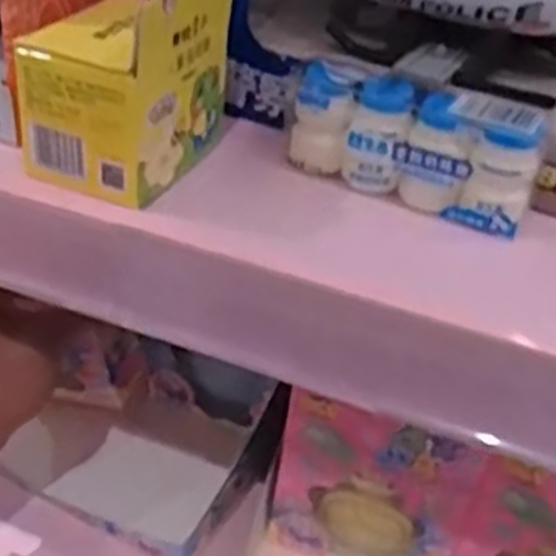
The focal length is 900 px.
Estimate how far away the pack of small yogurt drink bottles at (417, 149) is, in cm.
38.0
